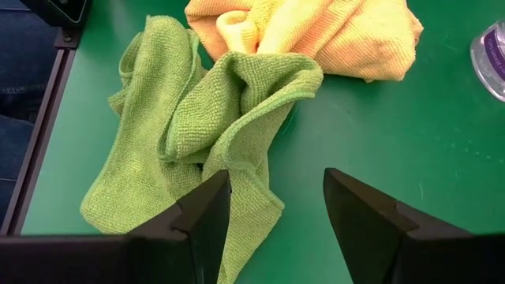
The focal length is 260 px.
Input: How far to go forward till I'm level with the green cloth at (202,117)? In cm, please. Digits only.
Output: 6.0
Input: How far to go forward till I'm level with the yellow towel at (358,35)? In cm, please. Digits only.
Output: 11.5
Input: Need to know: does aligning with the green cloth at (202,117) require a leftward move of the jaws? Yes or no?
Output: Yes
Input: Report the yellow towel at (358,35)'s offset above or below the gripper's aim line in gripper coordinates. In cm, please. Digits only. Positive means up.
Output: 6.3
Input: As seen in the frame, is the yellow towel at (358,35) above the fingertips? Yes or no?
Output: Yes
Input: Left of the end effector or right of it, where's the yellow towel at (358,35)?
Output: right
